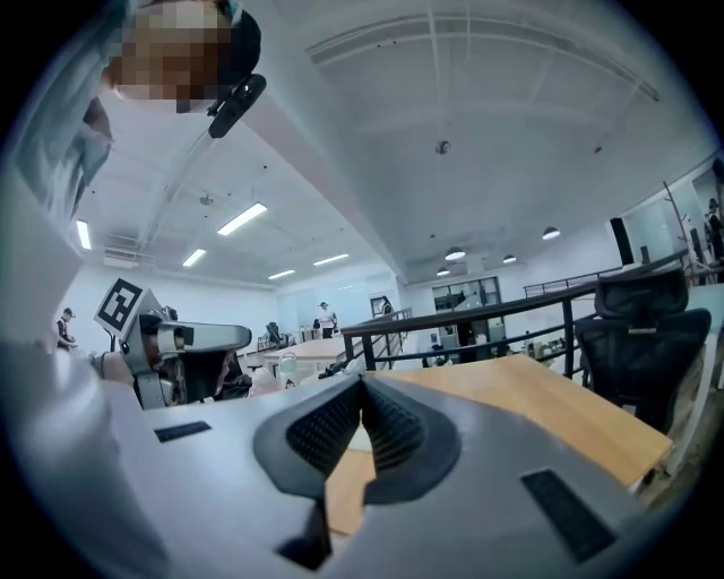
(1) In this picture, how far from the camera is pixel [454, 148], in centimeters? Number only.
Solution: 212.7
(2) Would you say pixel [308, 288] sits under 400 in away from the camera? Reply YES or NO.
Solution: YES
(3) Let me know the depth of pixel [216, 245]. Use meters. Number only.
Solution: 4.031
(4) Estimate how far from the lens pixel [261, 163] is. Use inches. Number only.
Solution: 85.6
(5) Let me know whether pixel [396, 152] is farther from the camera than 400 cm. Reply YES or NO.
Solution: NO
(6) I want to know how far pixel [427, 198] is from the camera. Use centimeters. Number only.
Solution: 340.9
